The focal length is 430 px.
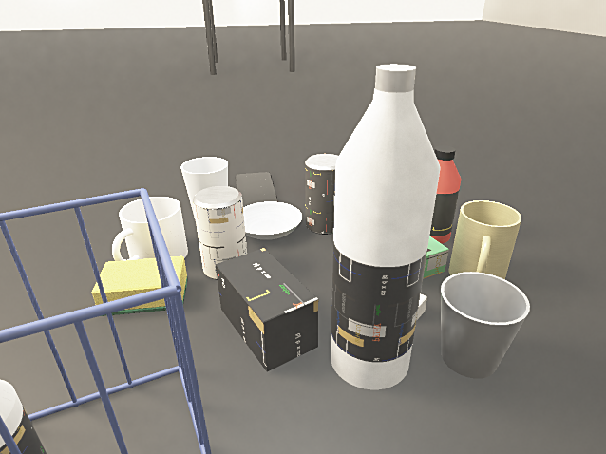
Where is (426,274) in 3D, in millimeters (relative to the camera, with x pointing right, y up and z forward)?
(177, -68, 608)

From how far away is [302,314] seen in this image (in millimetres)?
457

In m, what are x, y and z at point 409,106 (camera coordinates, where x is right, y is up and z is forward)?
(0.083, 0.093, 0.331)

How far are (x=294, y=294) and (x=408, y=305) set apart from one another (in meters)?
0.128

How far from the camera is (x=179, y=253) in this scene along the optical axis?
648 mm

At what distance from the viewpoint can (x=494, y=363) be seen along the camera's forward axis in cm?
44.2

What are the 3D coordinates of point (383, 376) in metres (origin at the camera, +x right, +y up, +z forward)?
(0.082, -0.153, 0.435)

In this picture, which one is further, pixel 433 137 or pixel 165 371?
pixel 433 137

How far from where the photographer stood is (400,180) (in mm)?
329

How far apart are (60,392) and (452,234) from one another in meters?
0.596

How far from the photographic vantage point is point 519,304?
442 millimetres

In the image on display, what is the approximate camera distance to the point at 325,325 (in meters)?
0.529

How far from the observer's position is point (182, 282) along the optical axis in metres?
0.572

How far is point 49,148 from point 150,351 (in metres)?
0.870

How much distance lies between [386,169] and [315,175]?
1.127ft

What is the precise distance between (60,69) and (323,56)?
1.421m

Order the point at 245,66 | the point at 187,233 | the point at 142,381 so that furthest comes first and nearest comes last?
the point at 245,66 → the point at 187,233 → the point at 142,381

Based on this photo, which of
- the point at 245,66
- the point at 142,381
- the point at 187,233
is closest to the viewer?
the point at 142,381

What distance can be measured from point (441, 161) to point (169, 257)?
19.17 inches

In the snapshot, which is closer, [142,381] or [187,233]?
[142,381]

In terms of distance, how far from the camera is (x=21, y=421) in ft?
1.021

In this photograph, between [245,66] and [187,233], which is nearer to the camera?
[187,233]

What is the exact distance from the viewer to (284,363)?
475mm
